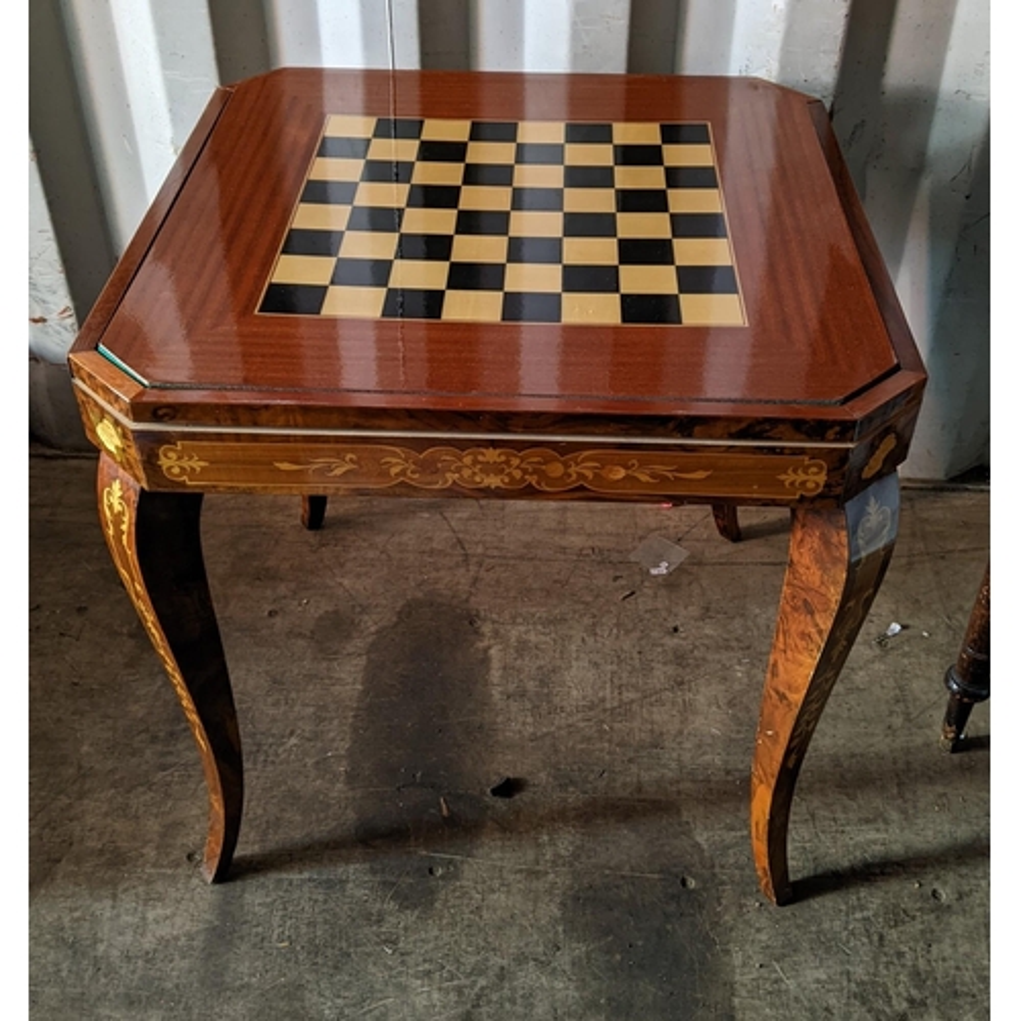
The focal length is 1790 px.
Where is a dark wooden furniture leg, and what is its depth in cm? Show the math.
Position in the image: (180, 634)
Opposite edges: (111, 458), (229, 866)
Size in pixels = sqrt((229 - 111)^2 + (866 - 458)^2) = 425 px
True size: about 43.2 cm
Distance = focal length * true size / size in pixels = 1790 * 43.2 / 425 = 181.9 cm
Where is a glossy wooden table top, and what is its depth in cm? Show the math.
Position in the image: (482, 358)
Opposite edges: (121, 266), (874, 260)
Size in pixels = sqrt((874 - 121)^2 + (266 - 260)^2) = 753 px
True size: about 74.6 cm
Distance = focal length * true size / size in pixels = 1790 * 74.6 / 753 = 177.3 cm
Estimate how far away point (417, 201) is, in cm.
192.4
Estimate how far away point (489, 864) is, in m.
2.10
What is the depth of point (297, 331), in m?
1.73
